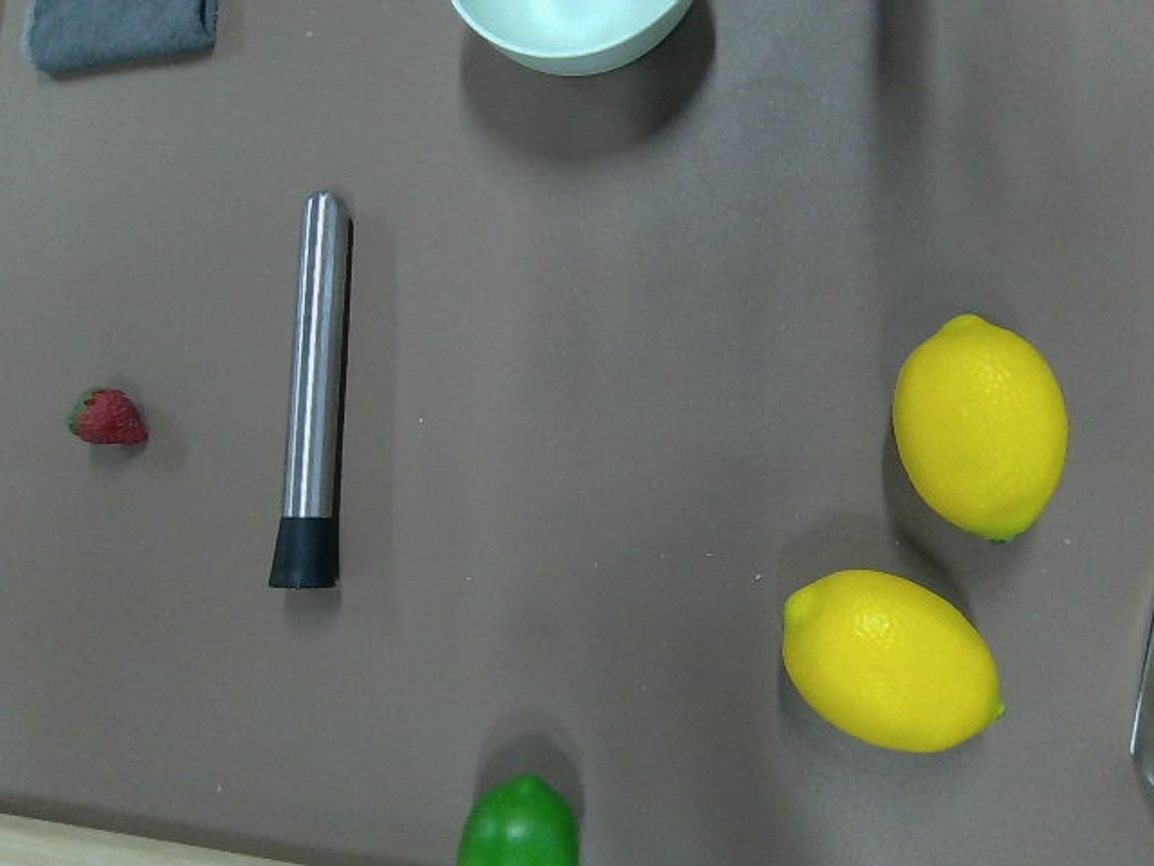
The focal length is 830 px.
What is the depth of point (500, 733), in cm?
40.5
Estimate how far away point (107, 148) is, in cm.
49.3
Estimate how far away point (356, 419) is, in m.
0.439
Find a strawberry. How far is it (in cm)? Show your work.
Position in the image: (105, 419)
Opposite edges: (108, 388), (108, 442)
Size in pixels = 442 - 388 = 54 px
Physical size ≈ 2.9 cm
Depth = focal length · physical size / size in pixels = 830 · 2.9 / 54 = 44.6 cm
